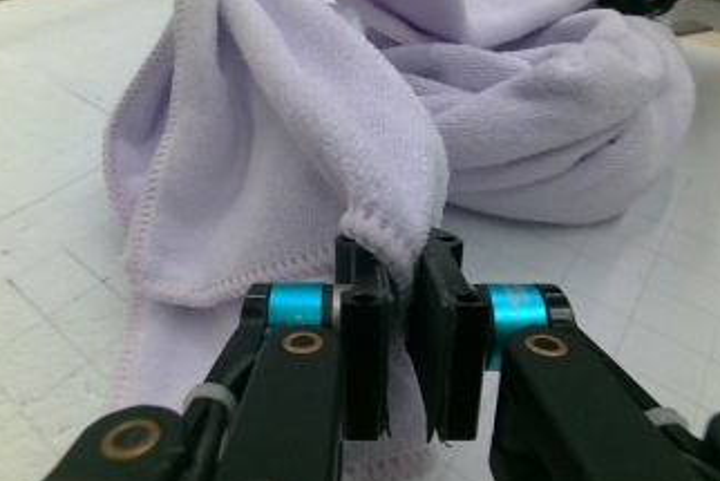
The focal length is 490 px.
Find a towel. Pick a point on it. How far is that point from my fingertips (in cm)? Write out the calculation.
Where the fingertips would meet: at (391, 271), depth ≈ 11.2 cm
Towel: at (316, 115), depth ≈ 10.4 cm
Forward = object depth − fingertip depth = 10.4 − 11.2 = -0.8 cm
Right of the fingertips ≈ -1.7 cm
Down from the fingertips ≈ -3.4 cm
Straight-line distance = √(forward² + right² + down²) = √((-0.8)² + (-1.7)² + (-3.4)²) = 3.9 cm
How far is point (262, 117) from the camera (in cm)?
13.1
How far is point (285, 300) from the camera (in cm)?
8.4
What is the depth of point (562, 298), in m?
0.083
